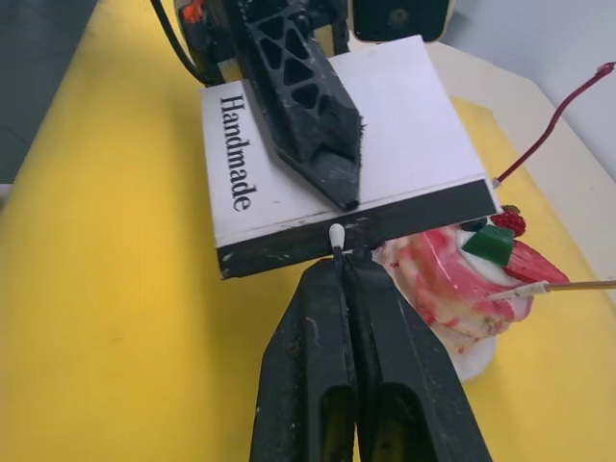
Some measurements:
Locate a match and estimate the distance from the camera (cm). Answer in JSON.

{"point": [338, 237], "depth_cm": 10.5}

Quick one: depth of the spot at pixel [459, 187]? Answer in cm. Answer in JSON.

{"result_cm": 11.2}

Check whether the camera can see a matchbox. Answer in JSON.

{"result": true}

